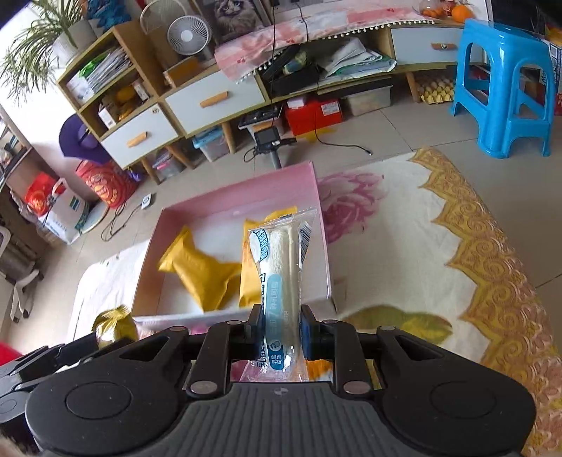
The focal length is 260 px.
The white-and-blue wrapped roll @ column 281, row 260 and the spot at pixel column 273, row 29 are 102.8 centimeters apart.
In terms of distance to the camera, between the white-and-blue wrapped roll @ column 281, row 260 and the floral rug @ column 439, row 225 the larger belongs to the floral rug.
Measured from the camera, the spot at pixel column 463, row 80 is 66.7 centimeters away.
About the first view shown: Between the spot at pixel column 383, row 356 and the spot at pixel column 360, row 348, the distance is 0.9 centimeters.
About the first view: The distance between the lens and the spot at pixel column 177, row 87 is 81.3 centimeters.
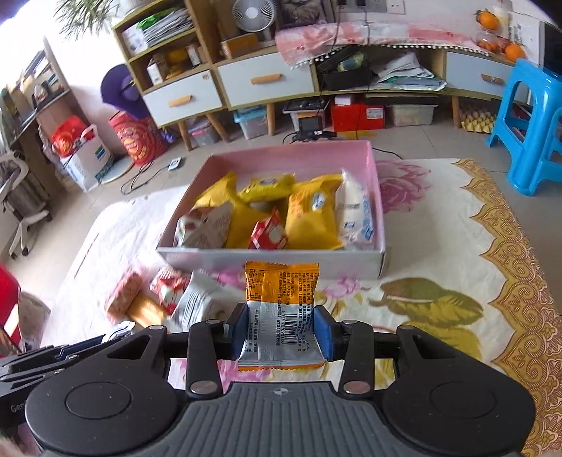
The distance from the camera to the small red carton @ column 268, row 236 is 24.8 centimeters.
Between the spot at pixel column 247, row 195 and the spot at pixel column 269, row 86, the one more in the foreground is the spot at pixel column 247, row 195.
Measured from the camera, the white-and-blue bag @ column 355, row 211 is 27.7 centimeters away.
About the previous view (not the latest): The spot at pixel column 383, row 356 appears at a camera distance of 7.6 centimeters.
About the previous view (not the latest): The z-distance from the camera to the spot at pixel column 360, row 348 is 7.6 centimeters.
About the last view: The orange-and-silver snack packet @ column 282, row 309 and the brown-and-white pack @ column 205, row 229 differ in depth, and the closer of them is the orange-and-silver snack packet.
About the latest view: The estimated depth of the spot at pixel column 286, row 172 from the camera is 39.0 centimeters.
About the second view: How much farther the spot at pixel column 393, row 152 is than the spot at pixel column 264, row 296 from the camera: 75.0 centimeters.
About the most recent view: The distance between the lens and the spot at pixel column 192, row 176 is 108.2 centimeters.
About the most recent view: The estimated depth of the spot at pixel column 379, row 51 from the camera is 78.9 centimeters.
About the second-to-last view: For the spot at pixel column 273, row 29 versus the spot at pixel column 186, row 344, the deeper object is the spot at pixel column 273, row 29.
